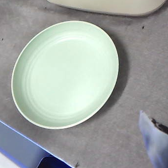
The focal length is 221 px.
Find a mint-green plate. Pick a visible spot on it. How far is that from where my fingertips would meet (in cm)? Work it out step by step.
Where the fingertips would meet: pixel (66, 121), depth ≈ 13.4 cm
Mint-green plate: pixel (66, 73), depth ≈ 39.2 cm
Forward = object depth − fingertip depth = 39.2 − 13.4 = 25.8 cm
Right of the fingertips ≈ 0.1 cm
Down from the fingertips ≈ -3.5 cm
Total distance = √(forward² + right² + down²) = √(25.8² + 0.1² + (-3.5)²) = 26.0 cm
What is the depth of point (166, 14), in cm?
36.4
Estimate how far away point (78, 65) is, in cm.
38.9
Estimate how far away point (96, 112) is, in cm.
32.8
